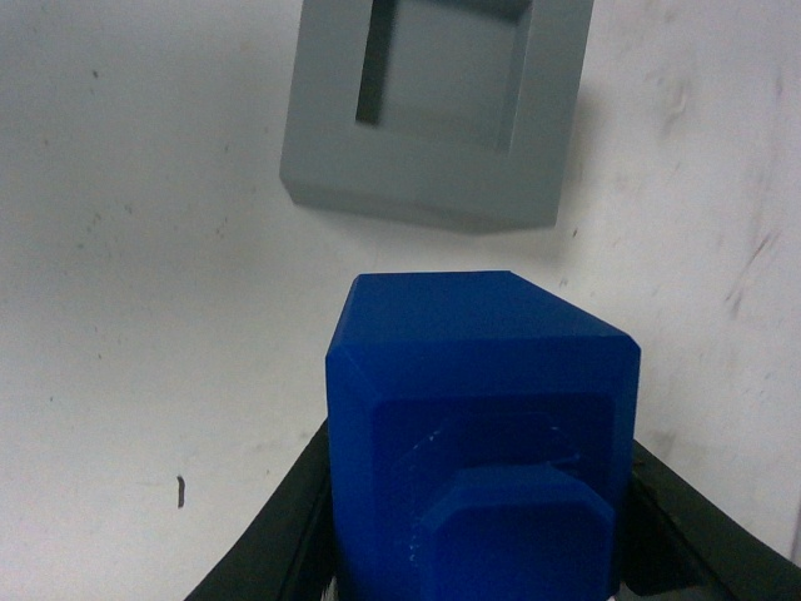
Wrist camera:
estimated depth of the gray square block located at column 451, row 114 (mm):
169
